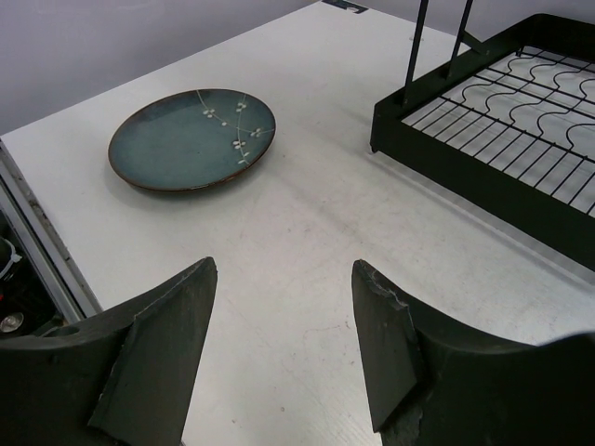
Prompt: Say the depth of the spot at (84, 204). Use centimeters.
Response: 43.5

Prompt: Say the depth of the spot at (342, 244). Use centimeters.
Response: 37.4

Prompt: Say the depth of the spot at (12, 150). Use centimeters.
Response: 51.3

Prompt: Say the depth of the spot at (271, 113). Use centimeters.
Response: 48.3

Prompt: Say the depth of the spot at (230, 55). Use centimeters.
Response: 65.6

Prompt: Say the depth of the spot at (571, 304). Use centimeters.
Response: 31.8

